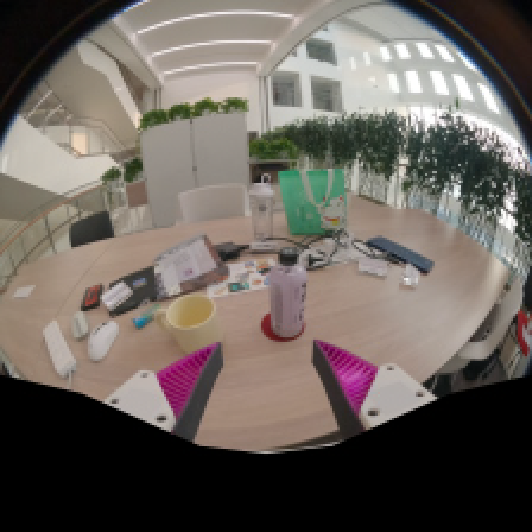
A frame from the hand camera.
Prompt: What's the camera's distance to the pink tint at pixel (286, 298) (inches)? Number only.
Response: 12.5

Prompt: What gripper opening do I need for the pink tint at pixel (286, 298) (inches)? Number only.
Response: 2.0

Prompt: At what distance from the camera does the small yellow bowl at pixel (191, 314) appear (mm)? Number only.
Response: 394

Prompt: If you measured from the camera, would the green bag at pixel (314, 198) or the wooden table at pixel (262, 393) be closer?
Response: wooden table

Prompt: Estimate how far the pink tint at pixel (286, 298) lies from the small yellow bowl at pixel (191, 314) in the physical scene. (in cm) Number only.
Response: 20.6

